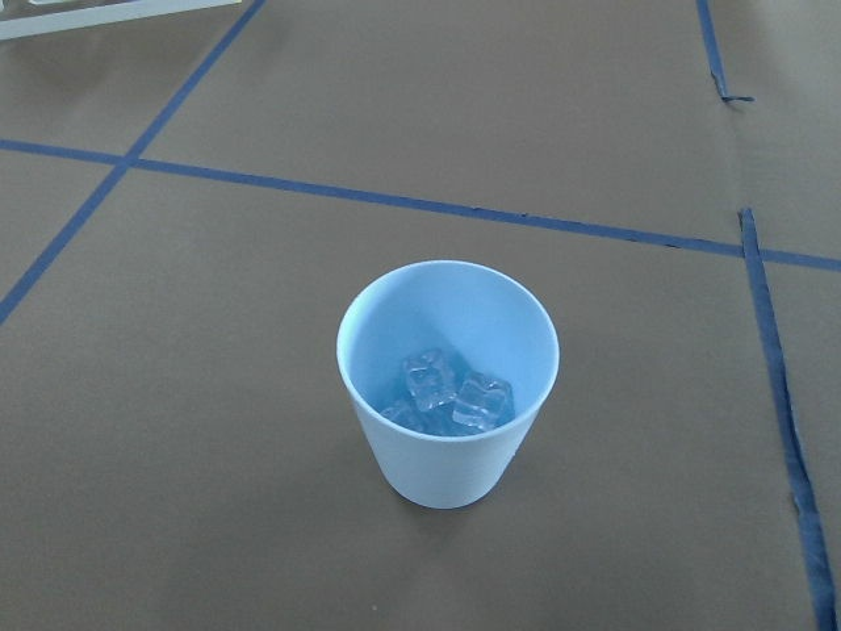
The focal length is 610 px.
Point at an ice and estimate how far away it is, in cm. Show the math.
Location: (482, 401)
Endpoints: (458, 394), (513, 411)
Size in the image = sqrt((513 - 458)**2 + (411 - 394)**2) = 58 px
True size ~ 2.4 cm
Depth = focal length * true size / size in the image = 610 * 2.4 / 58 = 25.2 cm
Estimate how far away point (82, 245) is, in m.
0.363
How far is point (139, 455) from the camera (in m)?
0.278
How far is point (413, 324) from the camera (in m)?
0.253
